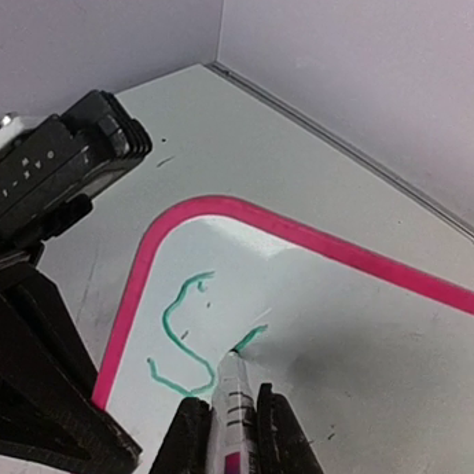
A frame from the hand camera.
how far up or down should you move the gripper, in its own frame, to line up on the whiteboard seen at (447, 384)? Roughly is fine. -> Move the gripper 2 centimetres down.
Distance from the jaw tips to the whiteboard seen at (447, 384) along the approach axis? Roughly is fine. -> 2 centimetres along the approach axis.
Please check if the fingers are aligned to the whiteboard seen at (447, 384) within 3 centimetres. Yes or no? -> no
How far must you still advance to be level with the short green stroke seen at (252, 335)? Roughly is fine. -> About 4 centimetres.
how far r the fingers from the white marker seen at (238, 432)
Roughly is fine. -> About 2 centimetres.
